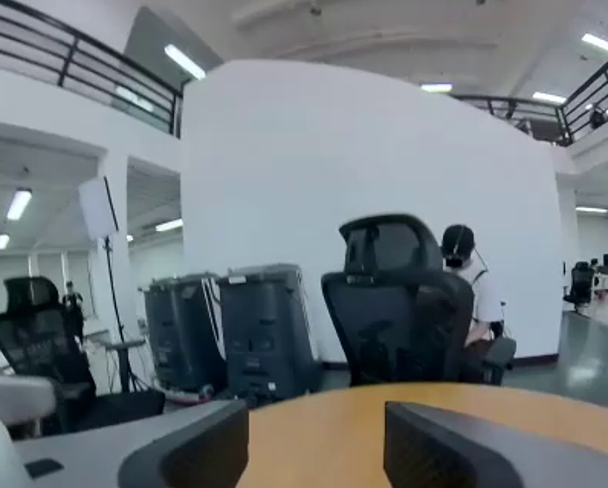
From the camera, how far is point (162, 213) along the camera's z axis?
402.6 centimetres

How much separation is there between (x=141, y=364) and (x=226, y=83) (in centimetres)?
313.4

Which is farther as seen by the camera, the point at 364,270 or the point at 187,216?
the point at 187,216

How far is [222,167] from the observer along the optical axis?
8.014 feet

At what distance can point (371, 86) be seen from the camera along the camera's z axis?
6.692 ft

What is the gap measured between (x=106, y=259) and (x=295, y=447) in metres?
2.034

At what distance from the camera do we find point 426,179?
1814 millimetres

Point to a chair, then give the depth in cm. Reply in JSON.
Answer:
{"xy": [405, 299], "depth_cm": 55.1}

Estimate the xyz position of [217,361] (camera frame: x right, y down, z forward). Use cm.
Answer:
(-76.4, 98.7, 176.7)

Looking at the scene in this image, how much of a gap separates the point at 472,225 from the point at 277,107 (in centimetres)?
214.7

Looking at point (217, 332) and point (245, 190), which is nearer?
point (217, 332)

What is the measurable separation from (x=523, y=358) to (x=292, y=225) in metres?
2.410

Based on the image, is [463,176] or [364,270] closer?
[364,270]

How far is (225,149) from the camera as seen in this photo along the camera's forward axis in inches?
96.60

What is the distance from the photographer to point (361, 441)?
300 millimetres

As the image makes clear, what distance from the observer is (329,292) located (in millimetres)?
787

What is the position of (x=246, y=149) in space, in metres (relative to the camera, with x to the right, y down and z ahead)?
(-0.590, -0.990, 2.365)

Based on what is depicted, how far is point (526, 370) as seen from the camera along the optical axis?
4.116 ft
